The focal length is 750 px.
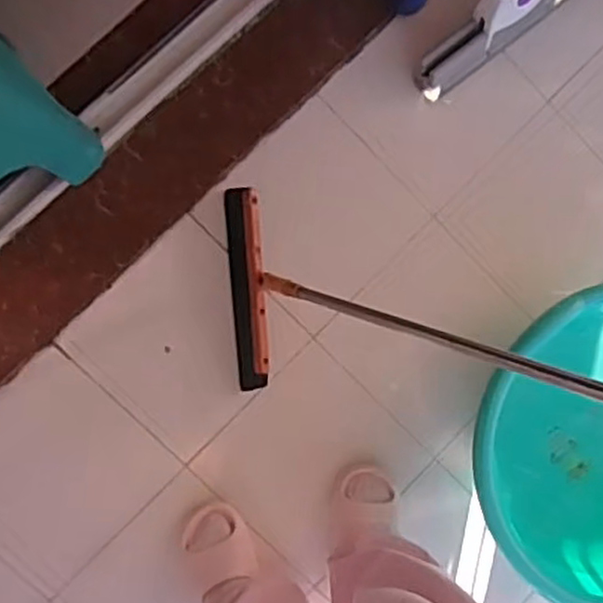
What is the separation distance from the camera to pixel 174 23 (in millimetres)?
1271

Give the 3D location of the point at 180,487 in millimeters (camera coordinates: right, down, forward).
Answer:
(-197, 314, 1264)

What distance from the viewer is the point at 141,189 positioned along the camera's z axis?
125.6cm

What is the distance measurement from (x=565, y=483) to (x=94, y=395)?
2.706 ft

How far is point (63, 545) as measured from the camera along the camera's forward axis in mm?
1259

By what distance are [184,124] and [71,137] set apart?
0.18 meters

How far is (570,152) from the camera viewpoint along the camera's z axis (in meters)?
1.33

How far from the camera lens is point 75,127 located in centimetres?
119.1

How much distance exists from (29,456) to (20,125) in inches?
20.96

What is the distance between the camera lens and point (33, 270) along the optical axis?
1.25m

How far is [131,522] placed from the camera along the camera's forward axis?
1.26 metres

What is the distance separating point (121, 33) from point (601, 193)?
0.87 meters

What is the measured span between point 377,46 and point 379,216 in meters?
0.29

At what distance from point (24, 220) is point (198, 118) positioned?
31.7cm

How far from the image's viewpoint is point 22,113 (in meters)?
1.06

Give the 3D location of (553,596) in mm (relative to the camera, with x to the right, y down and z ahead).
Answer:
(397, 466, 1109)

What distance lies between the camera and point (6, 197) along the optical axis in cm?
119.8

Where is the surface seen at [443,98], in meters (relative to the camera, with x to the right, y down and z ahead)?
(0.251, -0.351, 1.300)
